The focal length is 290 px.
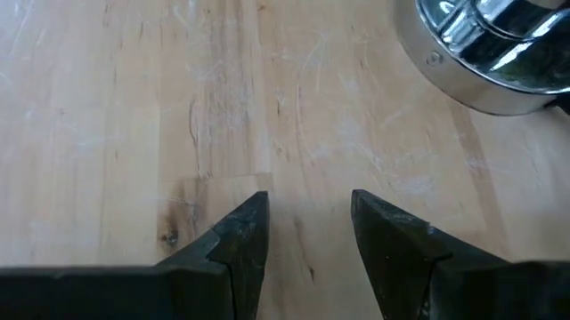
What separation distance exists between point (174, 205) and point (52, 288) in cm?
7.5

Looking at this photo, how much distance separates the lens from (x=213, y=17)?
0.139 m

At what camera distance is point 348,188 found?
0.389 ft

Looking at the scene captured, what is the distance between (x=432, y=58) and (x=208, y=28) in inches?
4.13

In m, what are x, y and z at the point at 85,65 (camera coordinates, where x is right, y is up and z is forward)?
(-0.085, 0.041, 0.123)

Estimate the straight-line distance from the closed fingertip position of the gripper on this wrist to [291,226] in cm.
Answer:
1.0

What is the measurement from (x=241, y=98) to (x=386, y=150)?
6.7cm

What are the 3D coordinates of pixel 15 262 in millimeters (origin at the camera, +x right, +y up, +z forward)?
(-89, -34, 96)

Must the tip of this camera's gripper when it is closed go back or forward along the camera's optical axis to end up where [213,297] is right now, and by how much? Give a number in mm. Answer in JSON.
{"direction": "back", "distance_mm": 58}

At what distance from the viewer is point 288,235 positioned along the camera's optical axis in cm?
11.0

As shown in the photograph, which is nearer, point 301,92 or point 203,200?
point 203,200

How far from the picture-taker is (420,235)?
0.070 m

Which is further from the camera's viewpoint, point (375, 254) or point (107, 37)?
point (107, 37)

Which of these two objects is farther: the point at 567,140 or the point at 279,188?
the point at 567,140

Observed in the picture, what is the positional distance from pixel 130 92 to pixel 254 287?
9.5 cm

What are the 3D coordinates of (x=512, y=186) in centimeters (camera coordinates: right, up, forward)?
(10.2, -1.1, 12.7)

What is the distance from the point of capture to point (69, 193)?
10.5cm

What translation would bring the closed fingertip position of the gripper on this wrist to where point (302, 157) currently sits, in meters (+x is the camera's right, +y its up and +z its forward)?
(-0.003, 0.020, 0.011)

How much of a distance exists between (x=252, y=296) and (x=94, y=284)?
0.055 m

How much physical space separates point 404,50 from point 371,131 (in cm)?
5.1

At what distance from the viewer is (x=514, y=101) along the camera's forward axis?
0.415 feet

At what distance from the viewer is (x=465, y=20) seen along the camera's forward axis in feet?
0.396

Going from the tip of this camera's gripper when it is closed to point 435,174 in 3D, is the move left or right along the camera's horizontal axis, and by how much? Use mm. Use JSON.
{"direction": "right", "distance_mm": 55}

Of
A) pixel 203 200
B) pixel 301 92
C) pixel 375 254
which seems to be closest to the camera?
pixel 375 254

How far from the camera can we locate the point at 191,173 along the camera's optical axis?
0.371ft

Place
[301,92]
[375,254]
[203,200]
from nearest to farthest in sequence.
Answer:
[375,254]
[203,200]
[301,92]

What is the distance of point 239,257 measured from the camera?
2.62 inches
